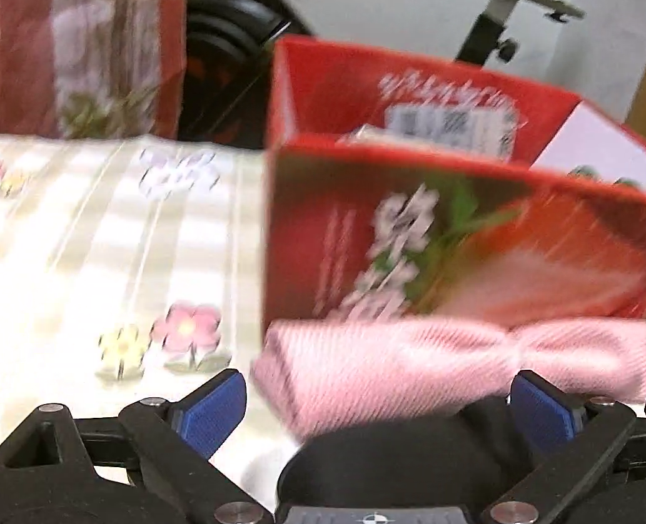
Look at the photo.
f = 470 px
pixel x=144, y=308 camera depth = 0.277m
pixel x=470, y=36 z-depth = 0.884m
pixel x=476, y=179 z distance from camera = 0.200m
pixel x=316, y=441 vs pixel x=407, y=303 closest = pixel x=316, y=441
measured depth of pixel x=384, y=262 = 0.226m
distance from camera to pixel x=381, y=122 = 0.410m
